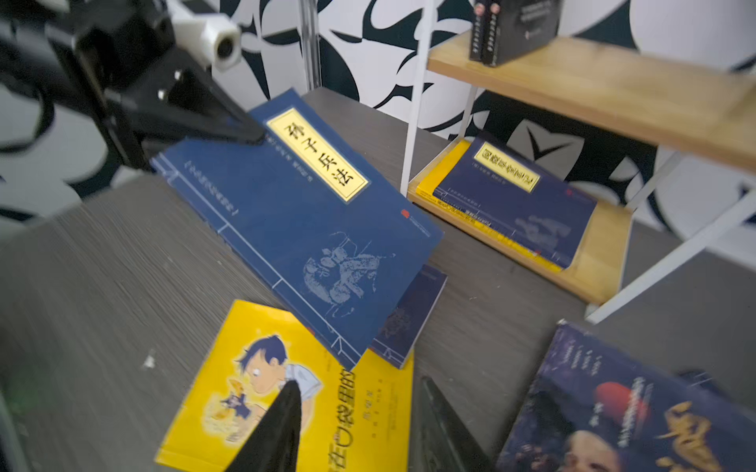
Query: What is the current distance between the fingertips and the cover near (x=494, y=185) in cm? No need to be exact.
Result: The cover near (x=494, y=185) sits 37 cm from the gripper's fingertips.
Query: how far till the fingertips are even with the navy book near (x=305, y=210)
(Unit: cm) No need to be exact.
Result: Measured along the approach axis, the fingertips are short of the navy book near (x=305, y=210) by 12 cm.
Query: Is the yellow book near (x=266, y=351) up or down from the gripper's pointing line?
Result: In the gripper's frame, pointing straight at the yellow book near (x=266, y=351) requires the gripper to move down.
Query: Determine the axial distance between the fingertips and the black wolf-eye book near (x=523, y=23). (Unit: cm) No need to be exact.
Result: To be level with the black wolf-eye book near (x=523, y=23), the gripper must still advance 27 cm.
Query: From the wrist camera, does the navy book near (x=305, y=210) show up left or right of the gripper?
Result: From the hand's current position, the navy book near (x=305, y=210) is to the left.
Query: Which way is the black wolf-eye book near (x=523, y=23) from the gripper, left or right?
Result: Measured against the claw, the black wolf-eye book near (x=523, y=23) lies right.
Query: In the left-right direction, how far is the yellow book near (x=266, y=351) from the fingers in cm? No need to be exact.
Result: Measured sideways from the fingers, the position of the yellow book near (x=266, y=351) is 10 cm to the left.
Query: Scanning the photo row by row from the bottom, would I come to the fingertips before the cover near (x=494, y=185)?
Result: Yes.
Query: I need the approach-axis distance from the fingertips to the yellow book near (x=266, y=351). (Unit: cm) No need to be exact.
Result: The remaining forward travel before the fingers are even with the yellow book near (x=266, y=351) is 14 cm.
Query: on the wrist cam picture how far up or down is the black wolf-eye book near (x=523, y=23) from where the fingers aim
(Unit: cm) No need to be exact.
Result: The TCP, moving up or down in the tool frame to center on the black wolf-eye book near (x=523, y=23), needs to go 15 cm up.
